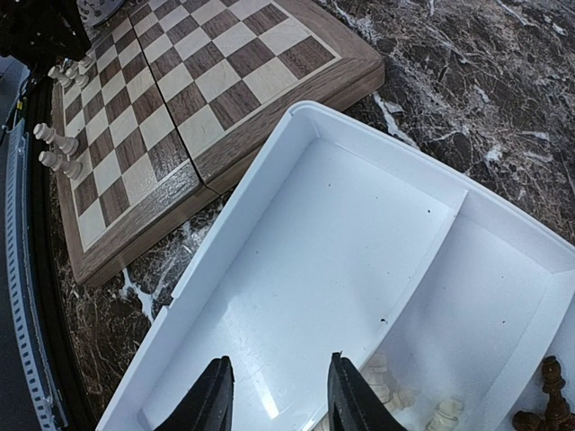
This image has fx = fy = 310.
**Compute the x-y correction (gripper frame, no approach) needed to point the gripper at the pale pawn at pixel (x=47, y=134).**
8.2 inches left, then 2.4 inches up

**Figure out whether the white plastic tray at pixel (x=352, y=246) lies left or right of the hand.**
Right

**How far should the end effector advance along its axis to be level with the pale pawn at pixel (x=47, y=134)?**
6.4 inches

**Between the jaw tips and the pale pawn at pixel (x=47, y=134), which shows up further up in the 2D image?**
The pale pawn at pixel (x=47, y=134)

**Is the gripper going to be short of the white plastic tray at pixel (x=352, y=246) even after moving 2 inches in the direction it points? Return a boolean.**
True

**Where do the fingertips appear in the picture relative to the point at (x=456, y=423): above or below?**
Above

